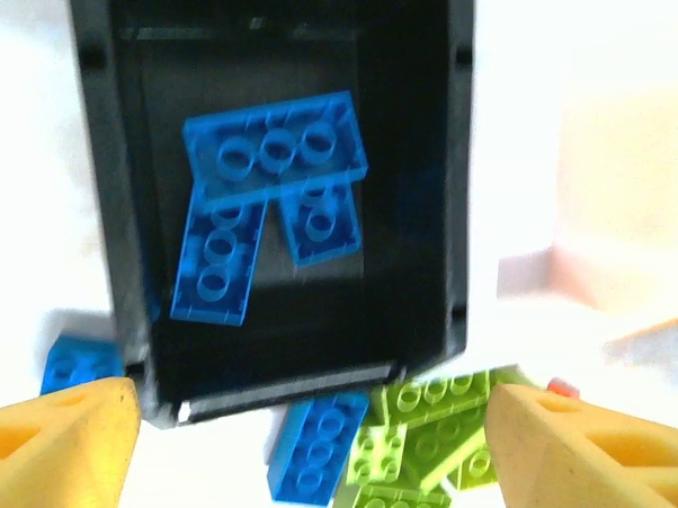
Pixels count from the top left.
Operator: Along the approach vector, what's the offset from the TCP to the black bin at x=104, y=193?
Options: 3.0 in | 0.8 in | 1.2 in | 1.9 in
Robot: 1.9 in
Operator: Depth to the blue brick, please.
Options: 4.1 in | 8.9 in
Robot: 8.9 in
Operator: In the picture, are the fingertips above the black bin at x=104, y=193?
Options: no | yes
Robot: no
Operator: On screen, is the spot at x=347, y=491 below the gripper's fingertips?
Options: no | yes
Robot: yes
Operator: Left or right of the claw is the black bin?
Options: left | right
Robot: left
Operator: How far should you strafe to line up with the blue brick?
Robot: right by 0.1 in
